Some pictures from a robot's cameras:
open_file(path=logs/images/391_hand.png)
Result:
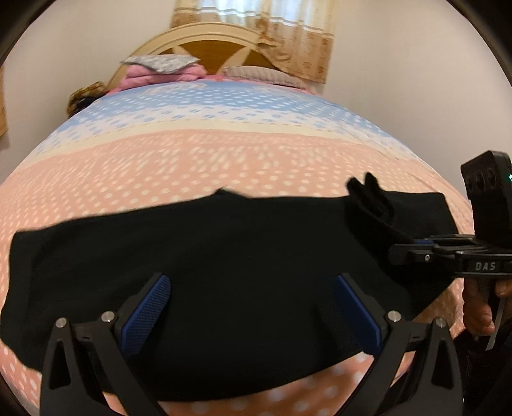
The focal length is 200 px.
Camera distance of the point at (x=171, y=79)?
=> Approximately 0.941 meters.
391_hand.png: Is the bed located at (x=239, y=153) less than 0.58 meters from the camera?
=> Yes.
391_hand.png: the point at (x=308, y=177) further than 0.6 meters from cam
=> No.
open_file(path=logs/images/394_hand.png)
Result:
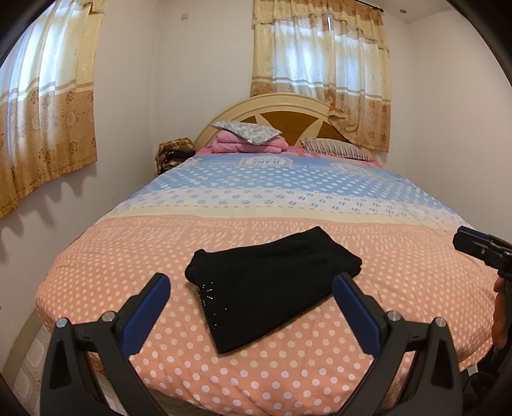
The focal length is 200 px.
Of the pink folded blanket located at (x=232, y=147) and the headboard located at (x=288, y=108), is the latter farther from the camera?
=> Yes.
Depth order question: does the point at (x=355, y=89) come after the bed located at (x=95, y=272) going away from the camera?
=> Yes.
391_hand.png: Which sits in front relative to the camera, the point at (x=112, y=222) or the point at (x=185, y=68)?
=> The point at (x=112, y=222).
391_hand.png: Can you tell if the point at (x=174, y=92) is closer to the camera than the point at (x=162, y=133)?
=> No.
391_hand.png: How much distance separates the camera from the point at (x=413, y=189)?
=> Approximately 0.263 meters.
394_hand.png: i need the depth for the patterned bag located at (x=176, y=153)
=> Approximately 1.593 meters.
